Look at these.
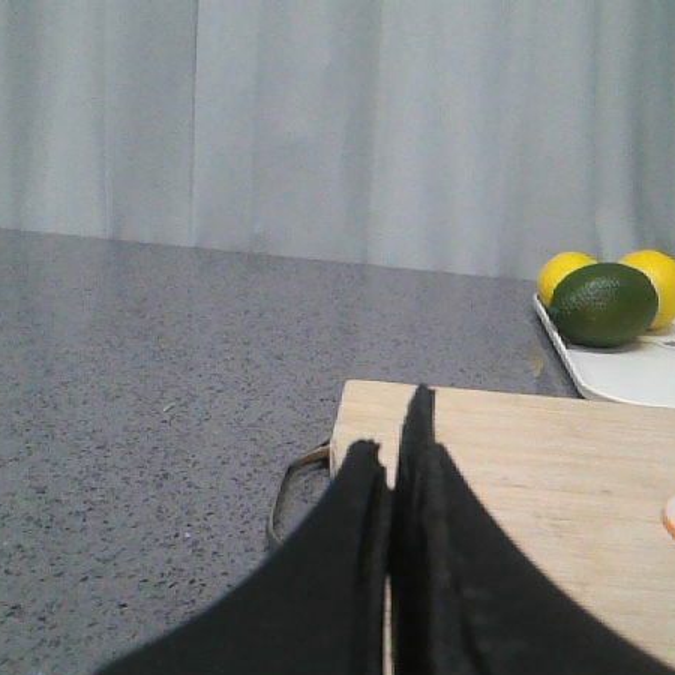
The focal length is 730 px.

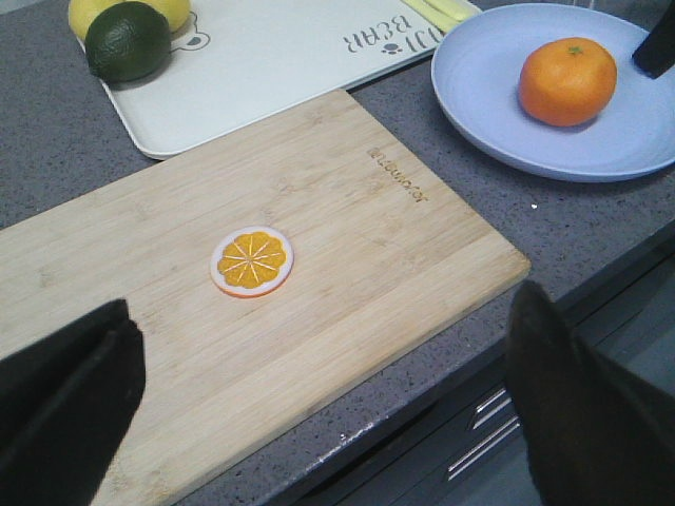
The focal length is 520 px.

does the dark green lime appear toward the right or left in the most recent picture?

Left.

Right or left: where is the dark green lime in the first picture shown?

Right.

